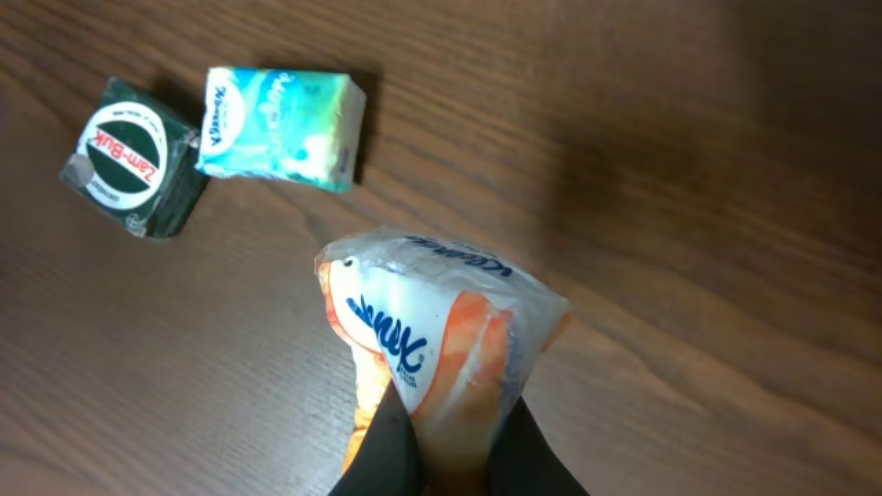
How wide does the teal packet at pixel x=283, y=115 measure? Around 5.0 centimetres
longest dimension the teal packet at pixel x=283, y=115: Around 7.5 centimetres
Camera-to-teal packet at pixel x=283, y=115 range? Around 20.4 centimetres
